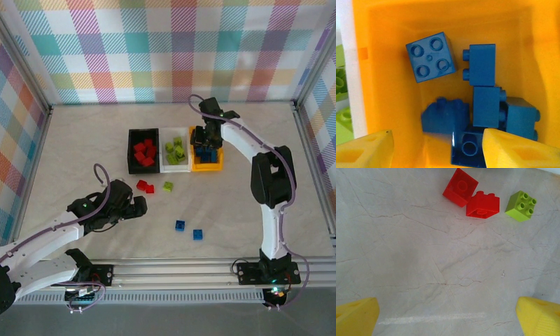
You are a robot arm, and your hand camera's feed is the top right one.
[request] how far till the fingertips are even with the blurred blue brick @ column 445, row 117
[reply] 3.8 centimeters
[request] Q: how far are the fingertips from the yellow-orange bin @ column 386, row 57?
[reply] 5.9 centimeters
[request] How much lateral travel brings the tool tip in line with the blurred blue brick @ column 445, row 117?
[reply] Right: 0.7 centimeters
